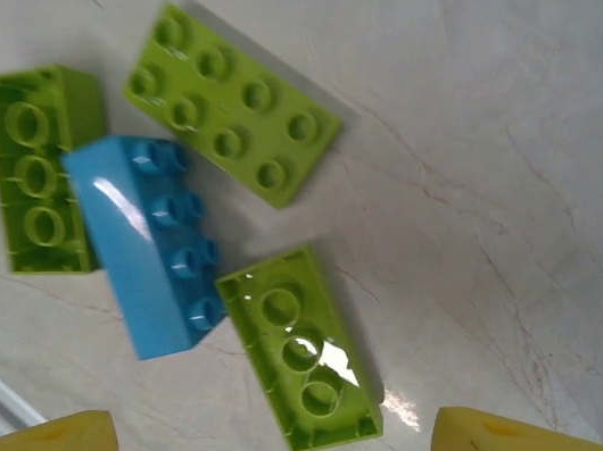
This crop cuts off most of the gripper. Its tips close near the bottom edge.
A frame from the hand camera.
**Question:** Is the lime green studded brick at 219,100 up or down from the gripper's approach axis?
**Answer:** Up.

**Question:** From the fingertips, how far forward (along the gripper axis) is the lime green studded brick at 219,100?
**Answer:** 7 cm.

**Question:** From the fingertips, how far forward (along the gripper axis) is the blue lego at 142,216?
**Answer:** 5 cm.

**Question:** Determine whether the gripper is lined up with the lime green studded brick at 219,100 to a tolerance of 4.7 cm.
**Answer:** No.

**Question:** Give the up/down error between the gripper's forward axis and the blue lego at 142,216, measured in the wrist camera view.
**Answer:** 3 cm up.

